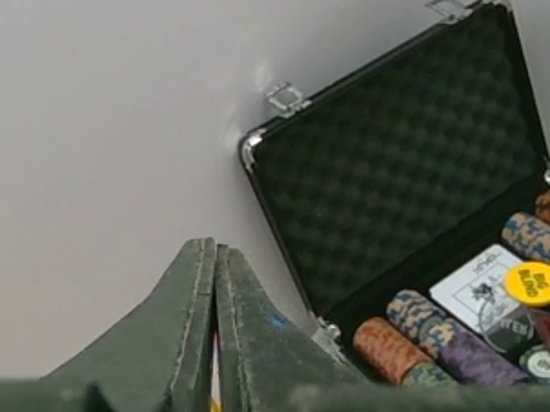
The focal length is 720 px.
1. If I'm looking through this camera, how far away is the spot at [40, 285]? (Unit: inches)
Approx. 21.0 inches
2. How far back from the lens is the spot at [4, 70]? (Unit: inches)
Approx. 18.5 inches
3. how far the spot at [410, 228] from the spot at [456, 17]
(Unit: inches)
Approx. 8.1 inches
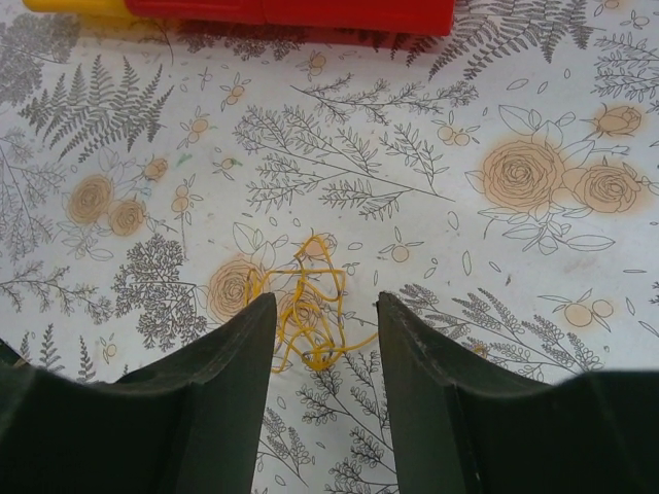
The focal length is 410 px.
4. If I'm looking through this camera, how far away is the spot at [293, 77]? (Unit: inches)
Approx. 10.9 inches
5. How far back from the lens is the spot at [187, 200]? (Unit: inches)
Approx. 10.6 inches
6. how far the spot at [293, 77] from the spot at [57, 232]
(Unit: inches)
Approx. 8.1 inches
